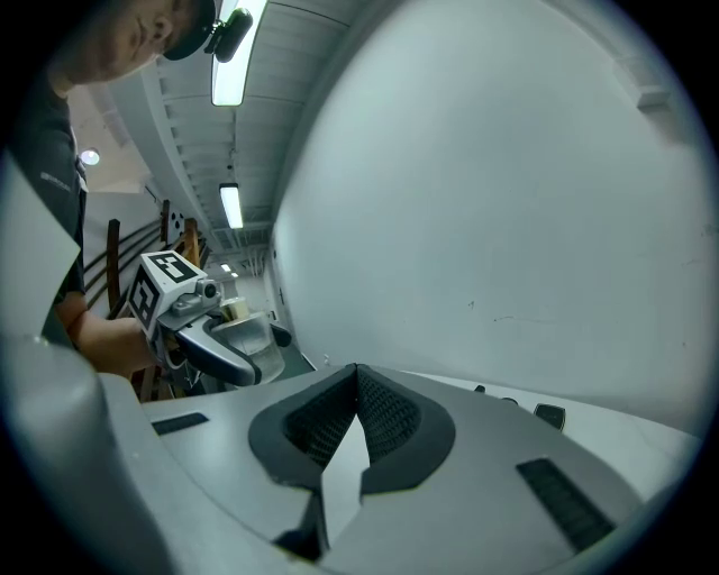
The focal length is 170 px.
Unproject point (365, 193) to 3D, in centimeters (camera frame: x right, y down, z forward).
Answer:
(2.3, -36.0, 61.5)

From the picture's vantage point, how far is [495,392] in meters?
0.306

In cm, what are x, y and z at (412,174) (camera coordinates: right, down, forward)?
(15.3, -32.2, 42.9)

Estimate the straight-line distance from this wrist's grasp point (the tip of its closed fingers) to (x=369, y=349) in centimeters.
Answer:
75.1

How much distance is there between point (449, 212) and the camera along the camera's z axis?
0.373 m

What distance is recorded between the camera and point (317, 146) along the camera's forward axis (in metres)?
0.876

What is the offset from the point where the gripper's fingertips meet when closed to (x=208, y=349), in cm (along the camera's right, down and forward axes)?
(-13.0, 0.5, 1.1)

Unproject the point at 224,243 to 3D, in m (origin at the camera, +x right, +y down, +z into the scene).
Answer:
(-2.911, -0.915, 3.015)

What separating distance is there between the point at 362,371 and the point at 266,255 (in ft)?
14.637

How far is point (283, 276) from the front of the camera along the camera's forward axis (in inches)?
98.59

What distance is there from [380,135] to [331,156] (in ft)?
1.272

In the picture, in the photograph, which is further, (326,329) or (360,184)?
(326,329)

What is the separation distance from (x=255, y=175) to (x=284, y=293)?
71.77 inches

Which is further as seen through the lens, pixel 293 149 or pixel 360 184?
pixel 293 149

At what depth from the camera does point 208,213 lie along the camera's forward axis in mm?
2096

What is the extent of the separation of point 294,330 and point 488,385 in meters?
2.747

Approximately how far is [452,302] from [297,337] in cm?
265.8

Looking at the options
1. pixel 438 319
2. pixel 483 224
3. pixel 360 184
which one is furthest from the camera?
pixel 360 184

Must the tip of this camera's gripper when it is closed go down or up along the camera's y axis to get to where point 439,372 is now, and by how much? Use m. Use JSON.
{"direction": "down", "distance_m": 0.223}

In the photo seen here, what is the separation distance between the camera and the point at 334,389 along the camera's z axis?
0.273 ft

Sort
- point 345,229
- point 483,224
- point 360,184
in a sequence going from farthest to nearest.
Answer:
point 345,229 > point 360,184 > point 483,224

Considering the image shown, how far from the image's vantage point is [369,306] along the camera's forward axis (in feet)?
2.433

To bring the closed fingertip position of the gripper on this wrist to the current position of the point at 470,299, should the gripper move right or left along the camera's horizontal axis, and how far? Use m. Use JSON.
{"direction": "right", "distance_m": 0.278}

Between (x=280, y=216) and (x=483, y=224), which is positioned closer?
(x=483, y=224)

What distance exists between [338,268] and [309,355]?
1627 millimetres

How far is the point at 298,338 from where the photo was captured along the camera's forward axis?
8.252ft

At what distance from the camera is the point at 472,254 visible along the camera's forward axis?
352 millimetres
